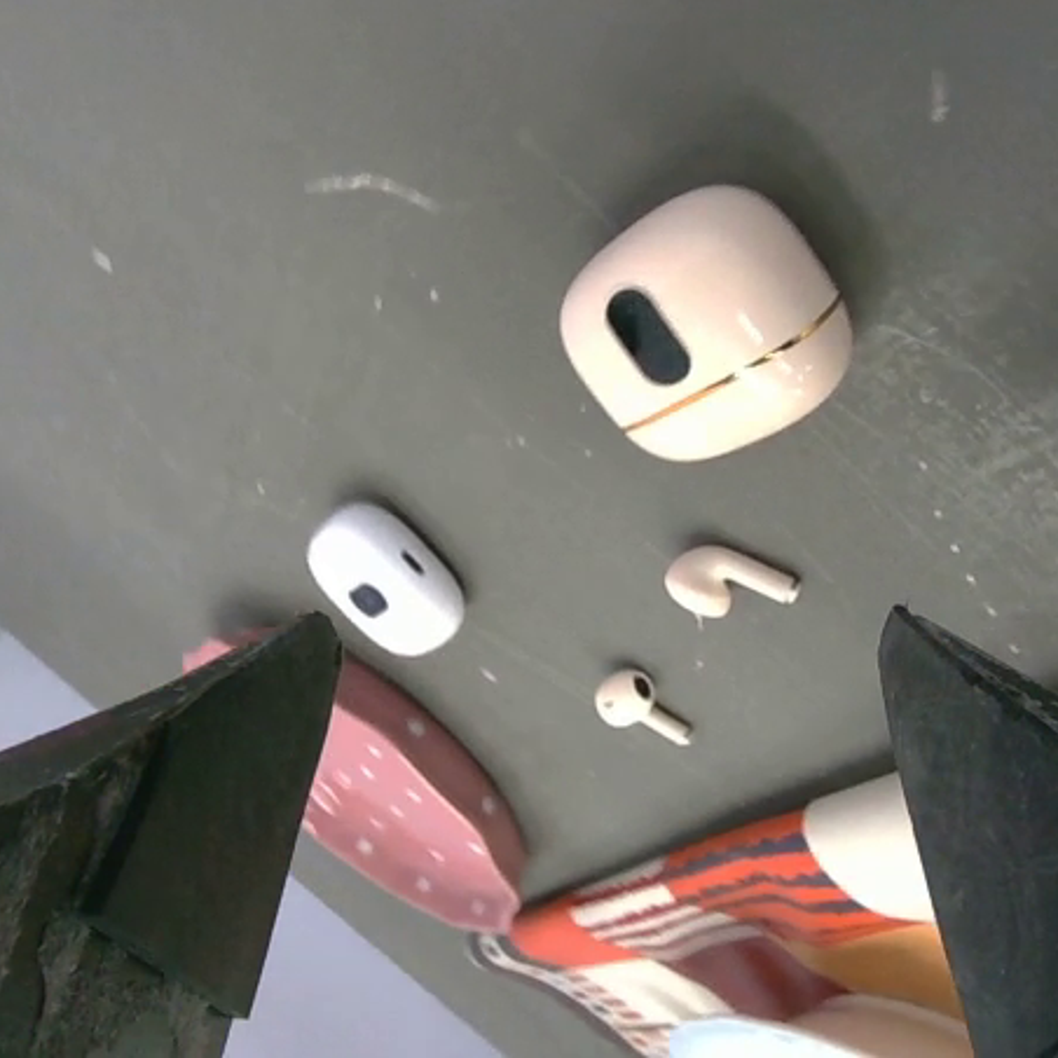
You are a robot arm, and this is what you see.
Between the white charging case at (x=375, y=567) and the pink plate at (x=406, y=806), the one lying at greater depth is the pink plate.
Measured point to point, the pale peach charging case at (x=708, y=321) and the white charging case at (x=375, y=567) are one hundred sixty-two millimetres apart.
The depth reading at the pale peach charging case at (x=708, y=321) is one hundred fifty-three millimetres.
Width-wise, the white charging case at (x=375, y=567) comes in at fifty-three millimetres.
